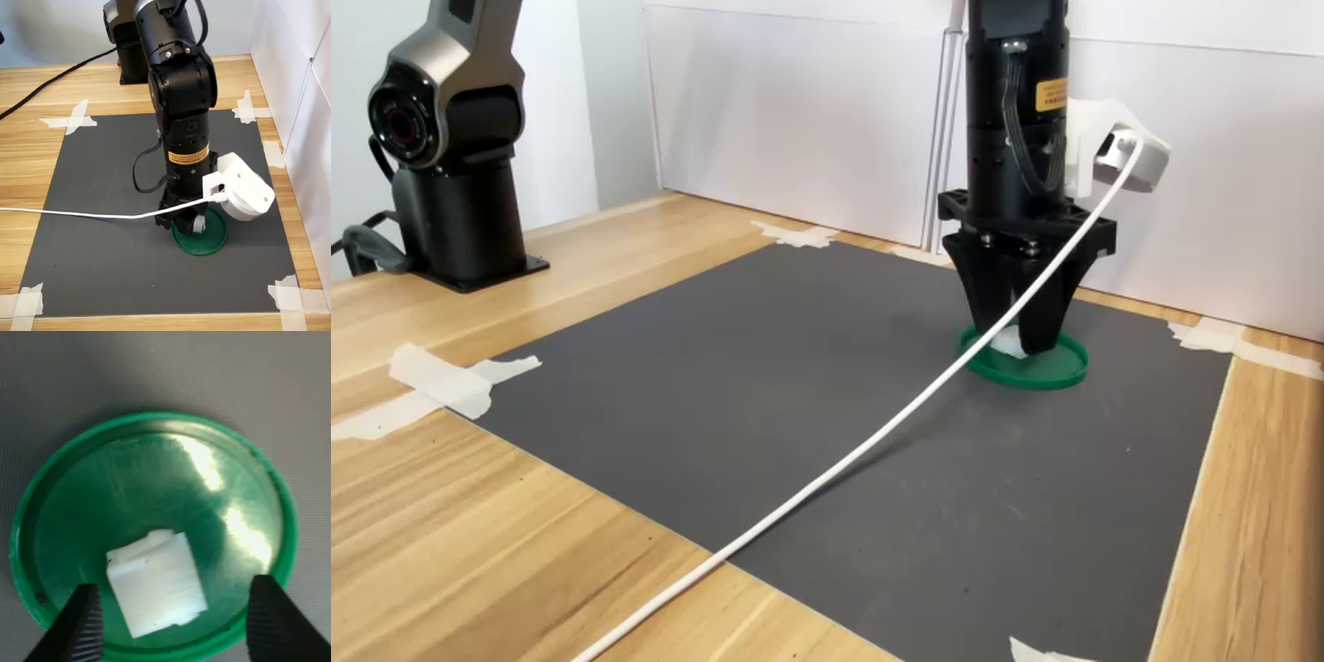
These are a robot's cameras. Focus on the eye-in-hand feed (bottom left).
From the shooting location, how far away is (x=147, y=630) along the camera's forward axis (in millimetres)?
132

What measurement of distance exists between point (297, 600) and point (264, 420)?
67 mm

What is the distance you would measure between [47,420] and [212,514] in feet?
0.184

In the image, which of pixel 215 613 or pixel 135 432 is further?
pixel 215 613

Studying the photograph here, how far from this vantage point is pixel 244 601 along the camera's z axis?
0.470 ft

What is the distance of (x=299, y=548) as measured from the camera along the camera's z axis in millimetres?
143

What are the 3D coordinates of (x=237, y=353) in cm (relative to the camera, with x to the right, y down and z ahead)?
(2.0, -3.9, 11.6)

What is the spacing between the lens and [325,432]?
0.128 m

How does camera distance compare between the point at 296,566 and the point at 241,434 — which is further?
the point at 296,566

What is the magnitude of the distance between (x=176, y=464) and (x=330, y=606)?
8.1cm

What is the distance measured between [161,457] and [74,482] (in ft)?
0.087

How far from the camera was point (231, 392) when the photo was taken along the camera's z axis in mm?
120

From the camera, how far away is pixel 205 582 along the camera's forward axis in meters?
0.138

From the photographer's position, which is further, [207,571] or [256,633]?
[207,571]

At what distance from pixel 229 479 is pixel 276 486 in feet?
0.047

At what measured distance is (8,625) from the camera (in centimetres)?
14.0

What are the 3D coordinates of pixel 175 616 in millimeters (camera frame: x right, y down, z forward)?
(3, 37, 130)

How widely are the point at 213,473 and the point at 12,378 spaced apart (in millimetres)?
62

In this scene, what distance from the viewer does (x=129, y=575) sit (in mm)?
125

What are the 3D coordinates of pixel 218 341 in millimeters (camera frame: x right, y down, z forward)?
(14, -42, 114)

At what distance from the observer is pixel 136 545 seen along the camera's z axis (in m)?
0.127
